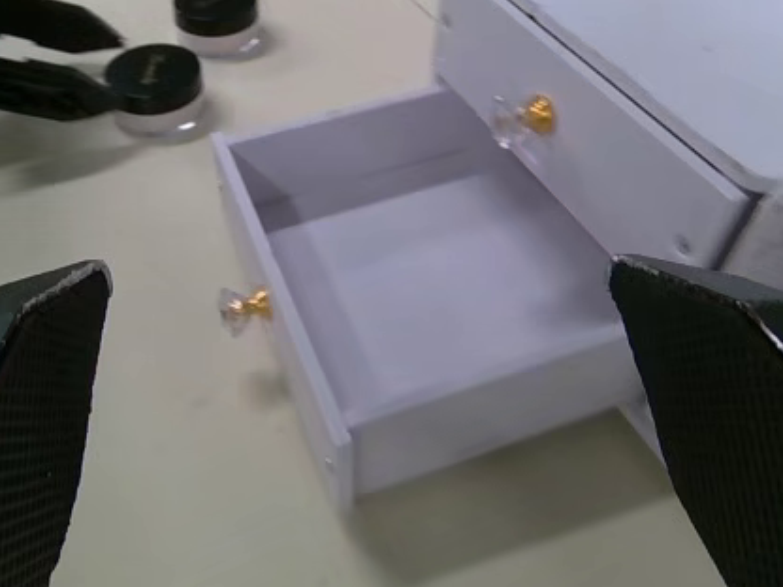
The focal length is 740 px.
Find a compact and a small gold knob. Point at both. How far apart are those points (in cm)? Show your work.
Compact: at (155, 81), depth ~ 38.6 cm
Small gold knob: at (239, 307), depth ~ 26.5 cm
Difference in the image plane ~ 11.5 cm
Depth difference = 38.6 - 26.5 = 12.1 cm
Straight-line distance = sqrt(difference in the image plane**2 + depth difference**2) = sqrt(11.5**2 + 12.1**2) = 16.7 cm
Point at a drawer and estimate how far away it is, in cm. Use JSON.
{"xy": [644, 194], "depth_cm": 21.4}
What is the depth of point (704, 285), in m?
0.081
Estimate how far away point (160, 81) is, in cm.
38.6
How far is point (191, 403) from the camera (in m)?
0.276
